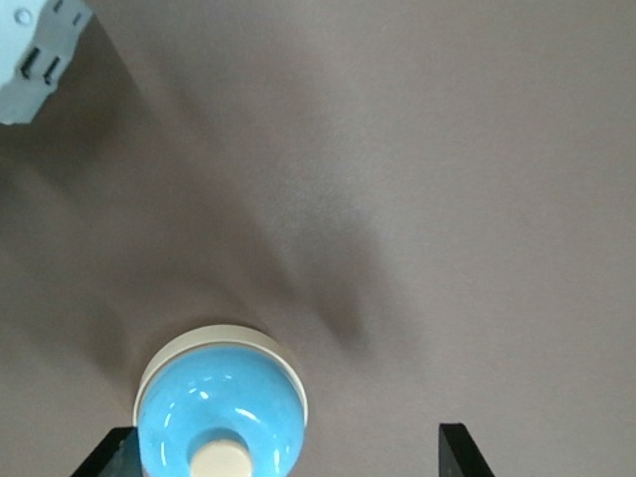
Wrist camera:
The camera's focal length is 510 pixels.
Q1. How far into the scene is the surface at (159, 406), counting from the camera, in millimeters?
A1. Approximately 164 millimeters.

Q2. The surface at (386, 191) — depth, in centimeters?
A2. Close to 18.9 centimeters.

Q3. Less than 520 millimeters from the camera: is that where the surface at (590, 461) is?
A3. yes

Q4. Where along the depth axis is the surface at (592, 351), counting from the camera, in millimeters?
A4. 218 millimeters from the camera.

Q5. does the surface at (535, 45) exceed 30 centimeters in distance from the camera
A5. no

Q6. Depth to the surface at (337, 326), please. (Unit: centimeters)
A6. Looks like 19.7 centimeters.

